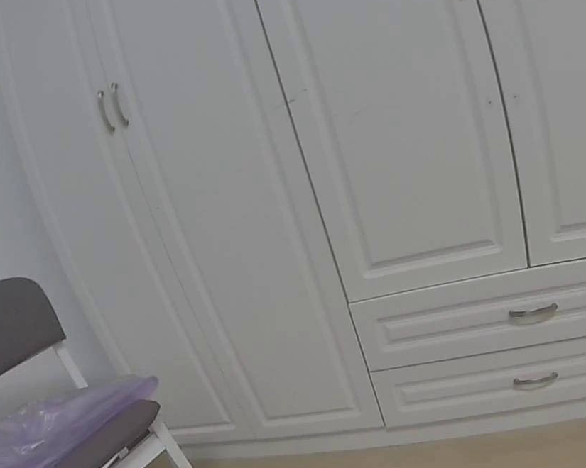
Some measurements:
Q1. What depth does the camera see point (503, 213) at? Report lengths in centimeters. Roughly is fine.
A1. 67 cm.

Q2. what is distance of point (237, 95) to the camera
Report lengths in centimeters. Roughly is fine.
A2. 79 cm.

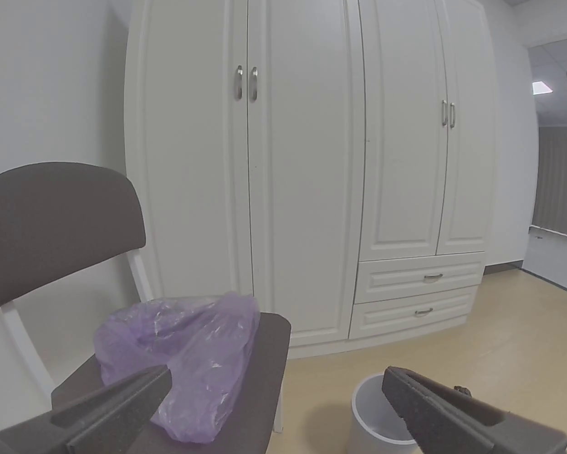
Q3. What depth does the camera see point (87, 89) at? Report lengths in centimeters. Roughly is fine.
A3. 67 cm.

Q4. what is distance of point (267, 85) to the camera
Report lengths in centimeters. Roughly is fine.
A4. 69 cm.

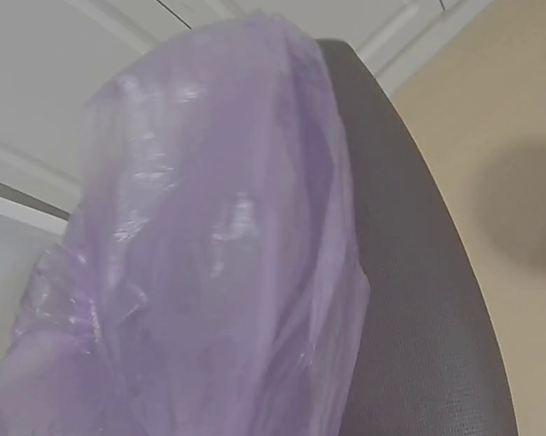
Q5. What depth does the camera see point (1, 104) at? Report lengths in centimeters. Roughly is fine.
A5. 45 cm.

Q6. what is distance of point (495, 424) to the camera
Report lengths in centimeters. Roughly is fine.
A6. 12 cm.

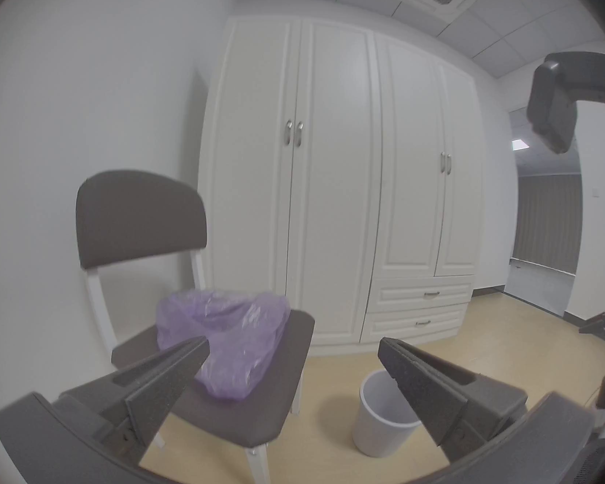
Q7. What depth does the camera see point (445, 167) at? Report lengths in centimeters. Roughly is fine.
A7. 82 cm.

Q8. what is distance of point (372, 380) to the camera
Report lengths in centimeters. Roughly is fine.
A8. 50 cm.

